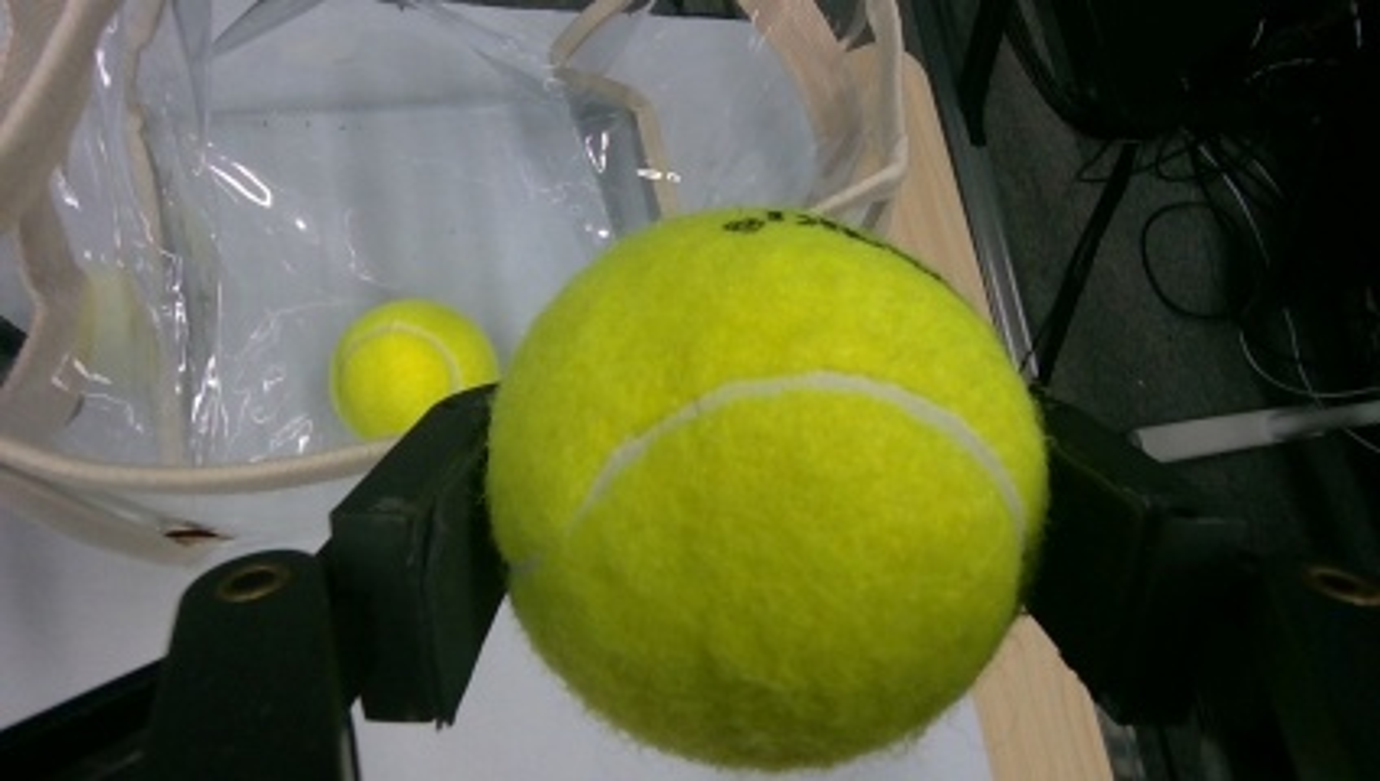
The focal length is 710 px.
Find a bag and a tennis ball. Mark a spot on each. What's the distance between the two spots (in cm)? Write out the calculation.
Bag: pixel (275, 167), depth ≈ 33.5 cm
Tennis ball: pixel (769, 444), depth ≈ 6.3 cm
Difference across the image ≈ 23.2 cm
Depth difference = 33.5 - 6.3 = 27.2 cm
Total distance = √(difference across the image² + depth difference²) = √(23.2² + 27.2²) = 35.8 cm
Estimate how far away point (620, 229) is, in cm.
38.1
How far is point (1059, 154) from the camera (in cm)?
142.8
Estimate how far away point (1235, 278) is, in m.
1.505
